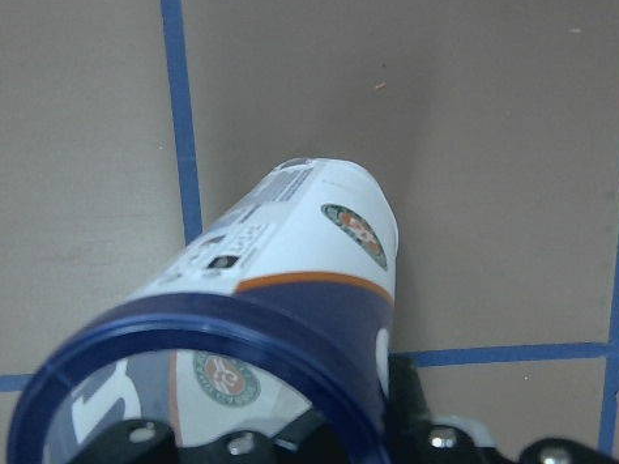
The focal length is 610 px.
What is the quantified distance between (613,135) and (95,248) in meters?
0.28

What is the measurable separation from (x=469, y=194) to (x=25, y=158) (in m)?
0.23

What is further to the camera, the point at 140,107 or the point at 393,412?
the point at 140,107

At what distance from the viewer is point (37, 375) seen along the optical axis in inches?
5.03

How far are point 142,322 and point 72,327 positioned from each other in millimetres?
246

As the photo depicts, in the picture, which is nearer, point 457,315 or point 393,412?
point 393,412

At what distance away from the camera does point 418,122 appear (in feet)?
1.04

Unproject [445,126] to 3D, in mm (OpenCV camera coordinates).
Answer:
(71, -55, 318)

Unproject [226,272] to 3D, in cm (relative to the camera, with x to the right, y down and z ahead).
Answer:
(-1.9, 0.9, 14.3)

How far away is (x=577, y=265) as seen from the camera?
0.34 meters

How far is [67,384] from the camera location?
0.13 meters

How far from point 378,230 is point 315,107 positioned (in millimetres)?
105

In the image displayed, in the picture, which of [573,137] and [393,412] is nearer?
[393,412]

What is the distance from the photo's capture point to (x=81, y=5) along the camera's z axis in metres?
0.30

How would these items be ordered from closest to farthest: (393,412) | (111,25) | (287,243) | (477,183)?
(393,412) → (287,243) → (111,25) → (477,183)

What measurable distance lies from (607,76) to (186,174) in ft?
0.74

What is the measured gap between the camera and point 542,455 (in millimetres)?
104

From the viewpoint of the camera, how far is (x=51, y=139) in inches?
12.41

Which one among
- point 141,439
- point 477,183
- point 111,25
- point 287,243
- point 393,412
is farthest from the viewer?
point 477,183

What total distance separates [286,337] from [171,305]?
0.080ft

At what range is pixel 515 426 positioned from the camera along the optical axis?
36.2 cm

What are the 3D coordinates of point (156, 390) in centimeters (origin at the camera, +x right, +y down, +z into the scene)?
(-4.1, 4.2, 16.3)

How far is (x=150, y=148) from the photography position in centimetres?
31.7
